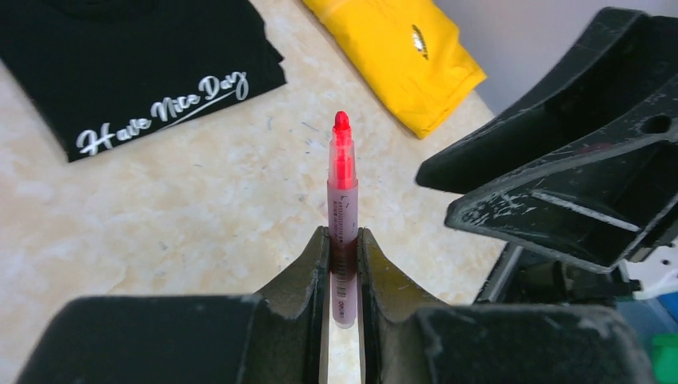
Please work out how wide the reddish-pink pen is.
about 1.0 cm
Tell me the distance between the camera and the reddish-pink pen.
about 11.5 cm
